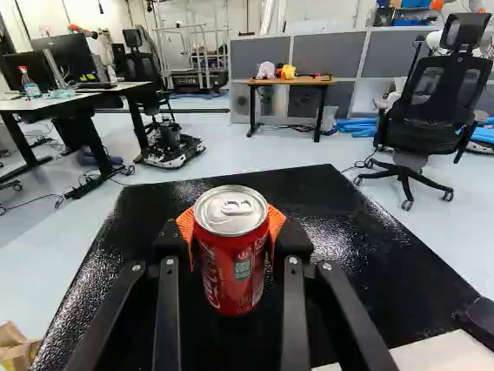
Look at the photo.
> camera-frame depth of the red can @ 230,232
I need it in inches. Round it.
~5in
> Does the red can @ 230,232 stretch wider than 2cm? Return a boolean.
true
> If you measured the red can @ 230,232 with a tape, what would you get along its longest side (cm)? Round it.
~11cm
